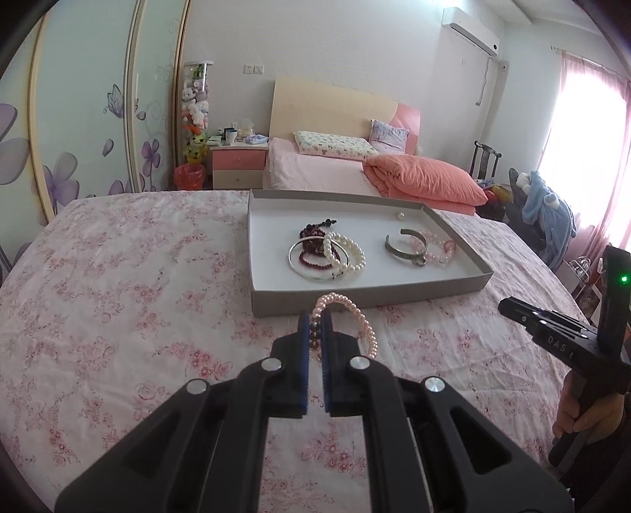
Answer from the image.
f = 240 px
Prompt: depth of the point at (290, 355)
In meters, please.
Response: Approximately 0.087 meters

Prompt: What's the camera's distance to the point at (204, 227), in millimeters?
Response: Approximately 310 millimeters

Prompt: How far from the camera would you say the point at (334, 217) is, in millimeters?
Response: Approximately 379 millimeters

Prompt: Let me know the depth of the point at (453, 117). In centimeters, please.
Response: Approximately 212.5 centimeters

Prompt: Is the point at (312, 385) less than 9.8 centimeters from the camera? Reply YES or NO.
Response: NO

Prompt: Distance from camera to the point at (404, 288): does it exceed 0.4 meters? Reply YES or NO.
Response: NO

